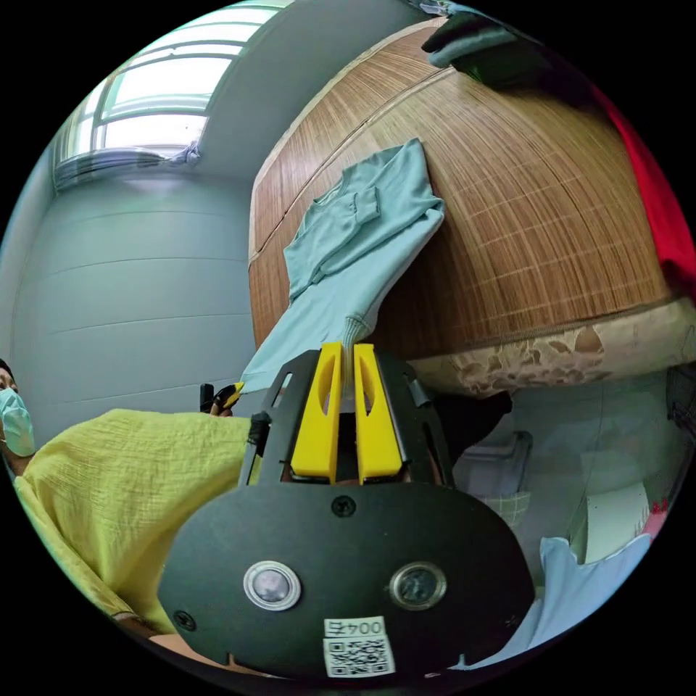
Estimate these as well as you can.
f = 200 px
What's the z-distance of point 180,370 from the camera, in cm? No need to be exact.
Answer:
126 centimeters
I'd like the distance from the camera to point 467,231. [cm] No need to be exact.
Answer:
23 centimeters
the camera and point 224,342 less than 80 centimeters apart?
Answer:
no
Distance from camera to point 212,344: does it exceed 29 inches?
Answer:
yes
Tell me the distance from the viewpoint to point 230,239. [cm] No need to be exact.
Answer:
164 centimeters
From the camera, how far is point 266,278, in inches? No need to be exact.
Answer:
38 inches
